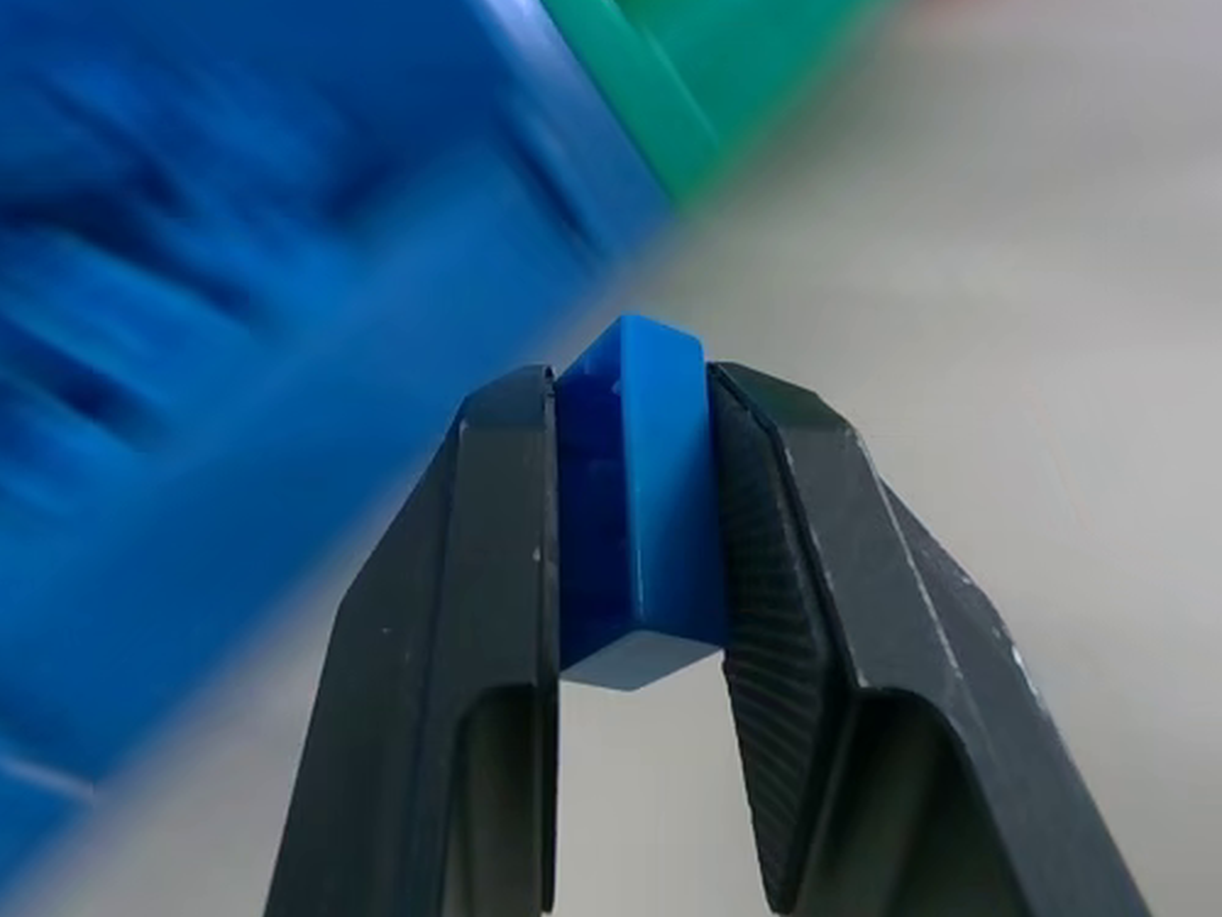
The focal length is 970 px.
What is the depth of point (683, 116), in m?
0.156
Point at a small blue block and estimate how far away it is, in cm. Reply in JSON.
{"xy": [631, 495], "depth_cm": 8.0}
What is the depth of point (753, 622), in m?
0.072
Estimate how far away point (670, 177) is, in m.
0.156
